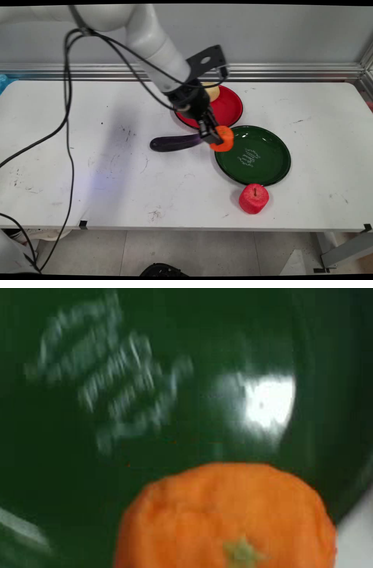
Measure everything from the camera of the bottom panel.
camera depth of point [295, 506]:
0.182 m
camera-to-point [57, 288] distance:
0.375 m
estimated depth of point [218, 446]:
0.363 m
